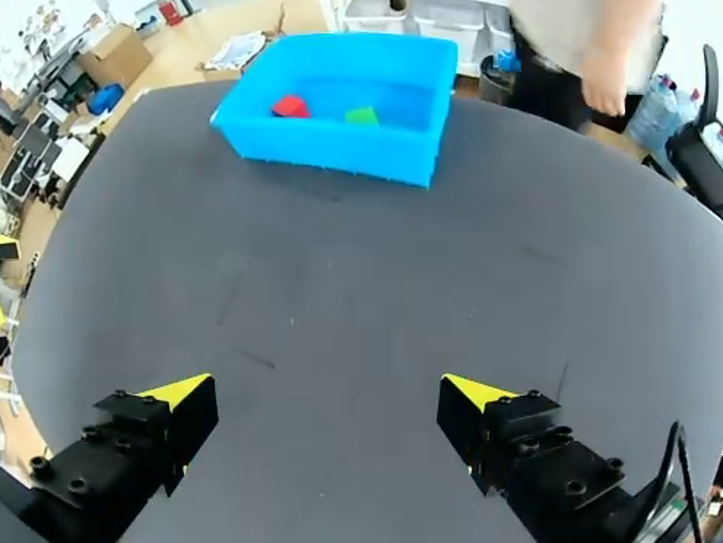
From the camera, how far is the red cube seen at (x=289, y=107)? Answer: about 300 millimetres
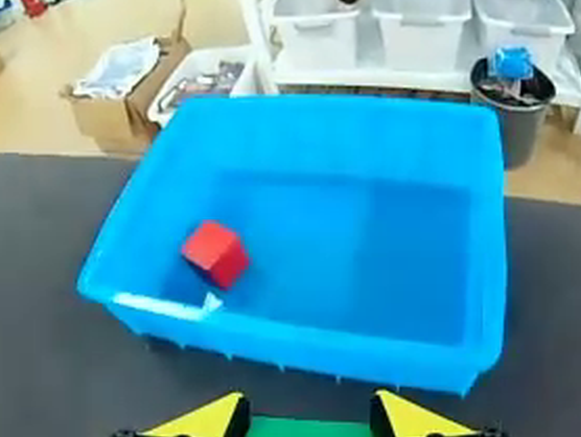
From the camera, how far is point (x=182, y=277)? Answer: about 308 millimetres
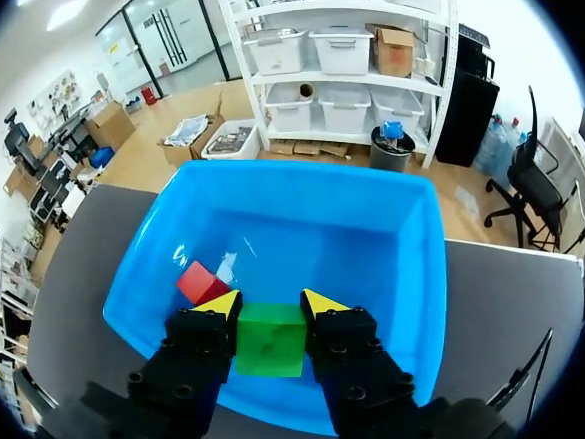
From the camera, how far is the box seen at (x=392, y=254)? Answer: about 173 millimetres
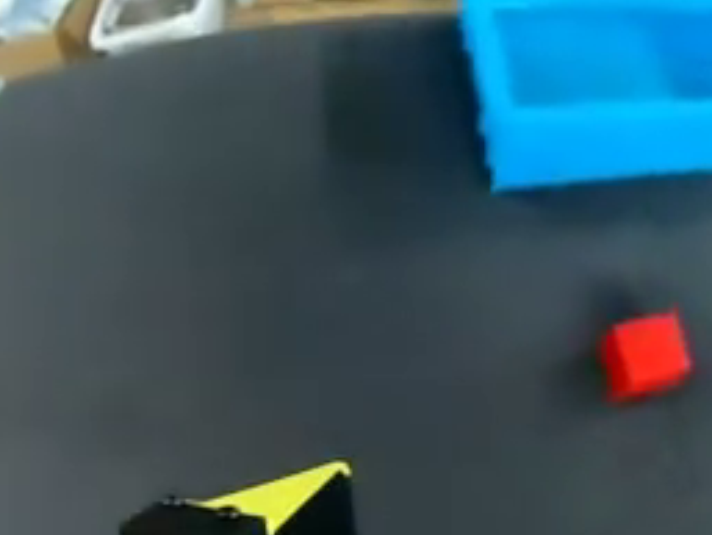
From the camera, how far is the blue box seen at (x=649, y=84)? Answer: about 344 millimetres
